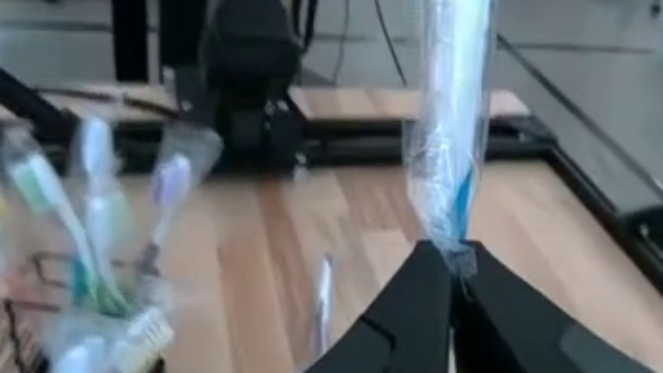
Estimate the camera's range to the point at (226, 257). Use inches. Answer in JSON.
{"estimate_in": 21.5}
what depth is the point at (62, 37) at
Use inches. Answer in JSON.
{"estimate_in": 108.8}
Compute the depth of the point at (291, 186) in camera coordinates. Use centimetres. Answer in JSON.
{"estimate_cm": 63.9}
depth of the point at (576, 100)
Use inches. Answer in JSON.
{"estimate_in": 118.9}
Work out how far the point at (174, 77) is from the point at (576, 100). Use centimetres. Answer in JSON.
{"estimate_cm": 269.7}
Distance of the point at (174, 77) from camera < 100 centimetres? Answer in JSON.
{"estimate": true}
